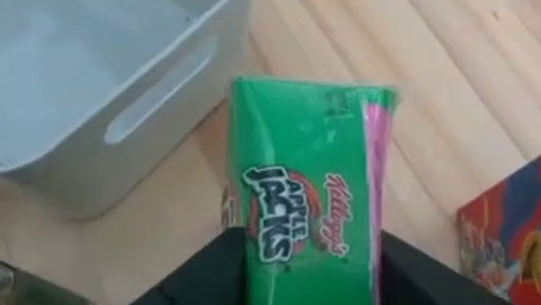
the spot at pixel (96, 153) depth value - 17.5 cm
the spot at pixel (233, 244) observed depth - 9.4 cm
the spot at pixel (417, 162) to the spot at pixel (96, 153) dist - 15.1 cm
